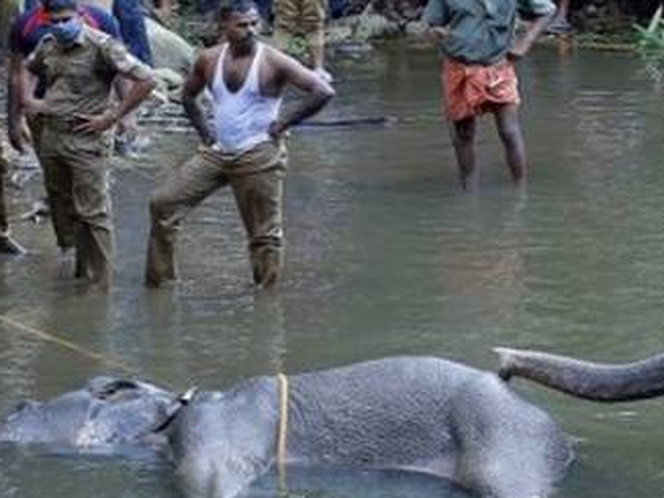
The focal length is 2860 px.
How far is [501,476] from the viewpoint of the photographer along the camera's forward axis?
29.2 feet

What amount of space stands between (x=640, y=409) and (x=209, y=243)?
3801mm

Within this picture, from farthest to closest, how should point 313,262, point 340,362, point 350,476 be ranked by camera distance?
point 313,262 → point 340,362 → point 350,476

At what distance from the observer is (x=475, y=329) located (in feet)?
37.1

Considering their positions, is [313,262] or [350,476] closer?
[350,476]

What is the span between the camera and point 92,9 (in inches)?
535

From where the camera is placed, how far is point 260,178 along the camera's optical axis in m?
12.2

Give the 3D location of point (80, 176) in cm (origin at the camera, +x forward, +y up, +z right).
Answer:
(1237, 31, -109)

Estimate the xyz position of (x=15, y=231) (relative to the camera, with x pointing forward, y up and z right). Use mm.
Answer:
(13914, 84, -1540)

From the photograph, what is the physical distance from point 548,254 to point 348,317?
1529 millimetres

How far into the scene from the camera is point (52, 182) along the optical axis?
1261cm

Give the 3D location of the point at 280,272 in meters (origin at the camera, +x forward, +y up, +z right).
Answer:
(12.49, -0.10, -0.22)

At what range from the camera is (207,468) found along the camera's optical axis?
8.98m

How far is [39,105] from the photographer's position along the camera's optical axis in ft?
41.3

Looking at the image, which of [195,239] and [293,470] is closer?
[293,470]

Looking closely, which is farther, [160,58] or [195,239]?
[160,58]

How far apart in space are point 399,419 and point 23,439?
1329 millimetres

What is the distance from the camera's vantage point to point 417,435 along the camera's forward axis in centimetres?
914

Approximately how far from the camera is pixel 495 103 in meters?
14.5

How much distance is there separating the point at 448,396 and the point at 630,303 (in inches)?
107

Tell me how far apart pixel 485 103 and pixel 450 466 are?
565 centimetres

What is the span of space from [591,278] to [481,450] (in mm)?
3408

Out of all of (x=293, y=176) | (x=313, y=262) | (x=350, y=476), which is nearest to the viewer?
(x=350, y=476)
